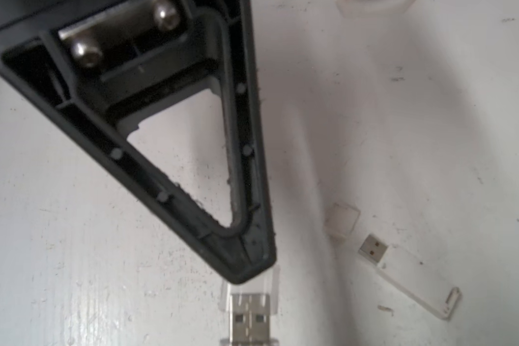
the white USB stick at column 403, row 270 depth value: 7.2 inches
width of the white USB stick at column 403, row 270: 0.8 inches
